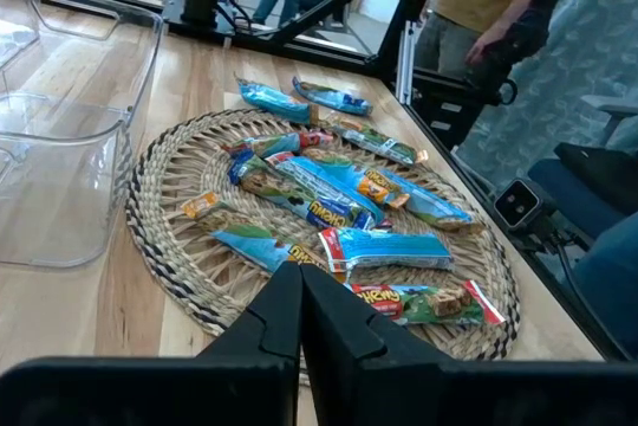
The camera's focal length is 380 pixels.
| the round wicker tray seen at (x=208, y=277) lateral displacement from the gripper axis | Left 5.1 cm |
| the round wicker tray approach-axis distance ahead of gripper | 12.6 cm |
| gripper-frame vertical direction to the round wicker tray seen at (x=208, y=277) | Down |
